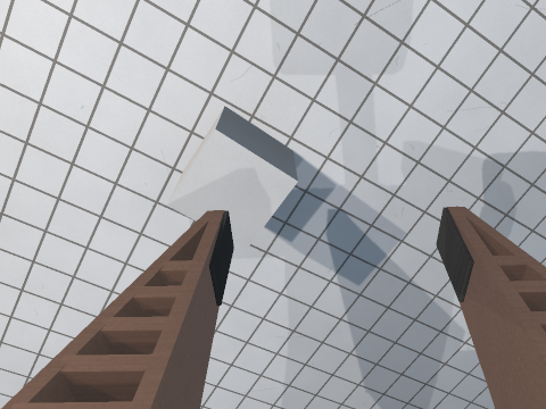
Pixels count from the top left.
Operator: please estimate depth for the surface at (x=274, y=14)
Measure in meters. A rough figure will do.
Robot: ~0.17m.
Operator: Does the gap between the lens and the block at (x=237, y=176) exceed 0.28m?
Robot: No.
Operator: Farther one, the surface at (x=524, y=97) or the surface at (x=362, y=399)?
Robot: The surface at (x=362, y=399).
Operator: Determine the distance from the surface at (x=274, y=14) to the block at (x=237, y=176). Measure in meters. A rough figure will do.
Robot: ~0.07m.
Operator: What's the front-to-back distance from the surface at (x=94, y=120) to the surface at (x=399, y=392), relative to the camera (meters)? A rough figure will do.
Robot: ~0.08m.
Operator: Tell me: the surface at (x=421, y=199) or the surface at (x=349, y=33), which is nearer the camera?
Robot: The surface at (x=349, y=33).
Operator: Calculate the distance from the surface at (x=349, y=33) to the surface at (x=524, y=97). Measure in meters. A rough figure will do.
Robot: ~0.09m.
